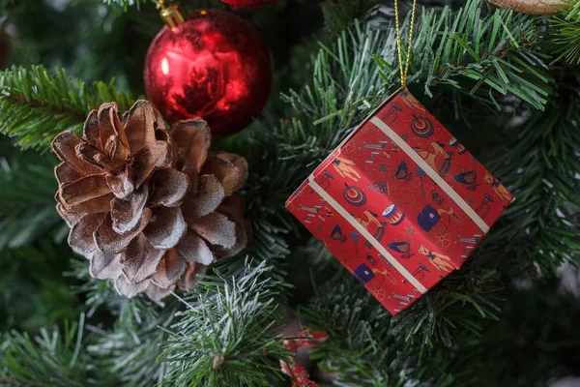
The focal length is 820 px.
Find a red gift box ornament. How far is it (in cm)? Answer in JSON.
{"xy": [400, 202], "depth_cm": 32.6}
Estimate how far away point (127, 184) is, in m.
0.331
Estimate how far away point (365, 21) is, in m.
0.383
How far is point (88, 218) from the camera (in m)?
0.342
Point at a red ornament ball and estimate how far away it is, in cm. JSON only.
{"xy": [210, 72], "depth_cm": 36.5}
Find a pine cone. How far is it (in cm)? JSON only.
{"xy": [149, 199], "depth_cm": 34.0}
